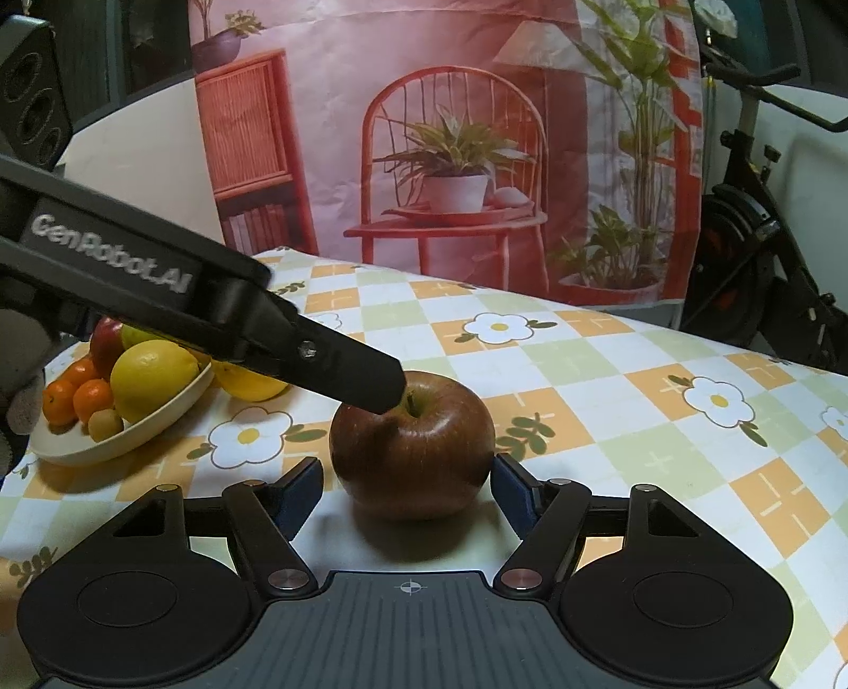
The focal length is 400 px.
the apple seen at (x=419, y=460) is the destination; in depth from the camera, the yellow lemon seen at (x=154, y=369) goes closer
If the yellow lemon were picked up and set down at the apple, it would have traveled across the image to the right.
